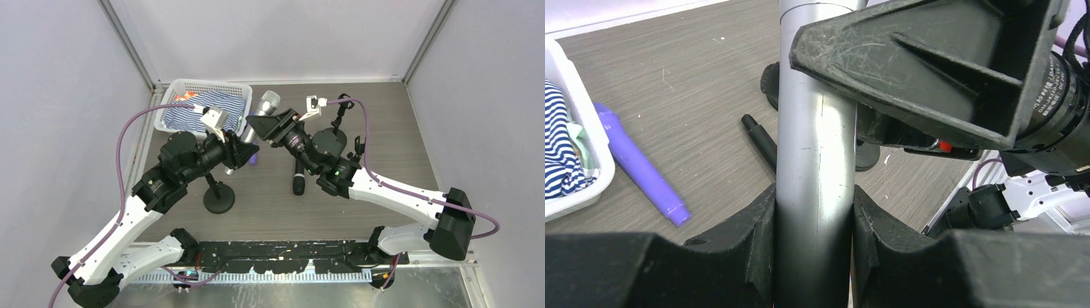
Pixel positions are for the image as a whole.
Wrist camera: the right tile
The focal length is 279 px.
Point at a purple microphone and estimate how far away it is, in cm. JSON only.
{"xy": [641, 166], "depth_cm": 40.9}
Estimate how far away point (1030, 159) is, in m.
0.176
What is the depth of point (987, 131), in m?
0.096
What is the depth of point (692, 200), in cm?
43.9
